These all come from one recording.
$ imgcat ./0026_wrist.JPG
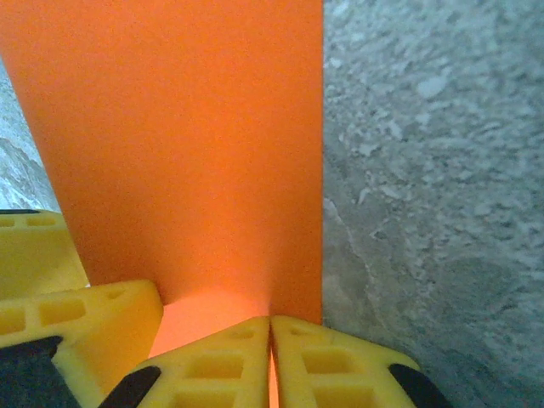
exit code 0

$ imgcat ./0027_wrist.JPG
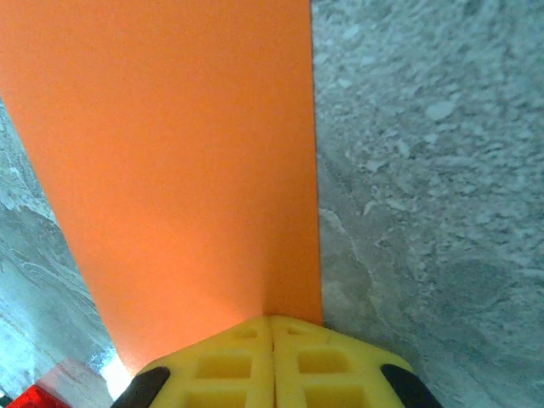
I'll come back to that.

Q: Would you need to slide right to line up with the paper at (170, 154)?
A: No
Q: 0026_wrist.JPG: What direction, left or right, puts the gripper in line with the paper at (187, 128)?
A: Left
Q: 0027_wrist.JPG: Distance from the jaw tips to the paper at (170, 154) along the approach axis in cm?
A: ~0.8 cm
